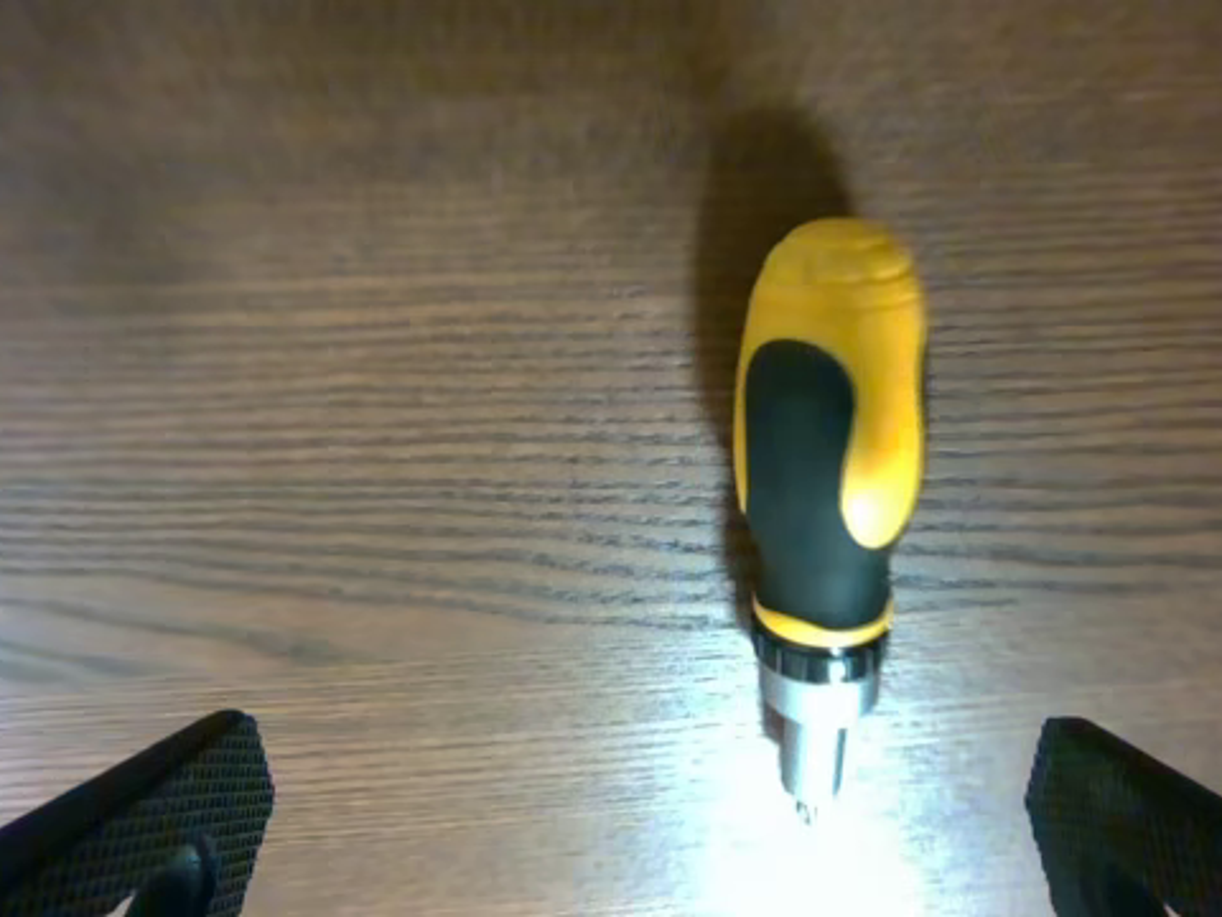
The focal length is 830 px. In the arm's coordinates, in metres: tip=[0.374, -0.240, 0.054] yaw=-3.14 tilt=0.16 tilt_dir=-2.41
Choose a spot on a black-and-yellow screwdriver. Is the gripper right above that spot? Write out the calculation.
Black-and-yellow screwdriver: pixel (833, 355)
Spot straight below the gripper: (607, 536)
Offset right in the picture ≈ 0.030 m
Offset up in the picture ≈ 0.039 m
Picture right, in the arm's axes = (cos(yaw), sin(yaw)) = (cos(-3.14), sin(-3.14)) = (-1.000, -0.002)
Picture up, in the arm's axes = (-sin(yaw), cos(yaw)) = (0.002, -1.000)
Move = offset right × picture right + offset up × picture up = 0.030 × (-1.000, -0.002) + 0.039 × (0.002, -1.000) = (-0.030, -0.039) m
Target = tip + move = (0.374, -0.240) + (-0.030, -0.039) = (0.344, -0.279) m
Length of the move = √((-0.030)² + (-0.039)²) = 0.049 m
Lined up (within 0.02 m)? 0.049 ≥ 0.02, so no
